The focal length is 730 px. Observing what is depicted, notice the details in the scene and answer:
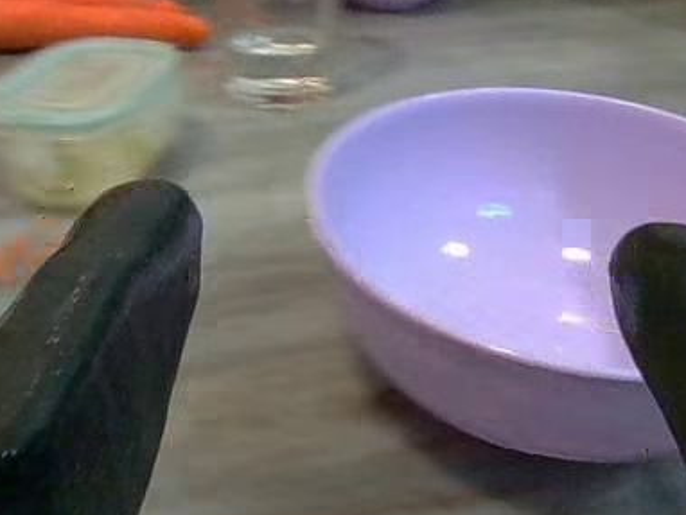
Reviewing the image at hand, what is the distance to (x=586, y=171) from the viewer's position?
0.825 ft

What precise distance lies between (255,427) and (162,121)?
16.1 cm

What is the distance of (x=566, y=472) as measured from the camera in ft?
0.653

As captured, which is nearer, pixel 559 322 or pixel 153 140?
pixel 559 322

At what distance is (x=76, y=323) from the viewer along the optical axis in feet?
0.222

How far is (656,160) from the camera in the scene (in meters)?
0.239

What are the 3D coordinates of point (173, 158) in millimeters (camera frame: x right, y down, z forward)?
(-80, -47, 345)

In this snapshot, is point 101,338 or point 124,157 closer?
point 101,338

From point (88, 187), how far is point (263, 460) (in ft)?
0.500

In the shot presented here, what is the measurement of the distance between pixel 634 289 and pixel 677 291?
0.036 feet

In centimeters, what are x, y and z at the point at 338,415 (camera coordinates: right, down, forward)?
(-0.1, 4.5, 21.5)

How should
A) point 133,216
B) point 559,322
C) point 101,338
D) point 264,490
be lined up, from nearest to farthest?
point 101,338, point 133,216, point 264,490, point 559,322

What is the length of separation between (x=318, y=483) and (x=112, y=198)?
0.409 ft

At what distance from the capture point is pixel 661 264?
0.305 feet

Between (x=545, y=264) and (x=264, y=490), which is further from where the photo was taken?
(x=545, y=264)

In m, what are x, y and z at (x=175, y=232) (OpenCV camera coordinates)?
(-0.021, -0.003, 0.092)

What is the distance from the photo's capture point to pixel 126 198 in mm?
94

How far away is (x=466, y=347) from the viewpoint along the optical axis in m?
0.157

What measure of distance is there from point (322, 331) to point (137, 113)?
0.126m

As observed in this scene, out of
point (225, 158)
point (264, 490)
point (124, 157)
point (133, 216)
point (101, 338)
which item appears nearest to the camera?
point (101, 338)

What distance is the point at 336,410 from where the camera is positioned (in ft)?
0.711

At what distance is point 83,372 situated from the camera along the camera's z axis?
64 millimetres
